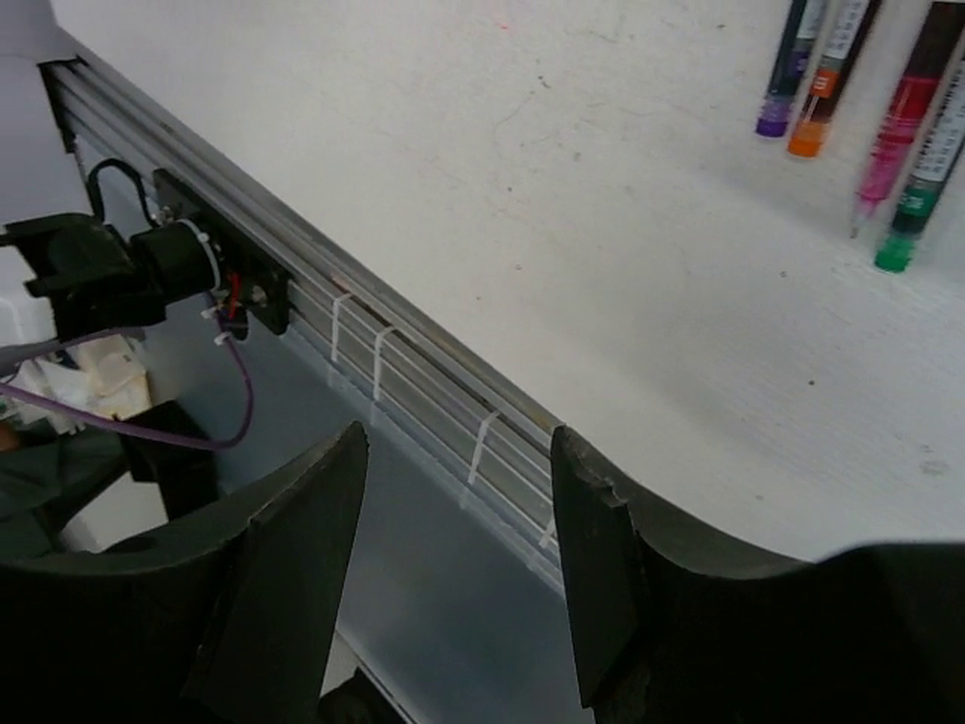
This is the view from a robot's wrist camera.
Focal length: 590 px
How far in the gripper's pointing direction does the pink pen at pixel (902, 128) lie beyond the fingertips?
In the gripper's forward direction, the gap from the tips to the pink pen at pixel (902, 128) measures 7.8 cm.
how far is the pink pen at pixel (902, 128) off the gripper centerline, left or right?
To be in line with the pink pen at pixel (902, 128), the fingertips should slide 12.6 cm right.
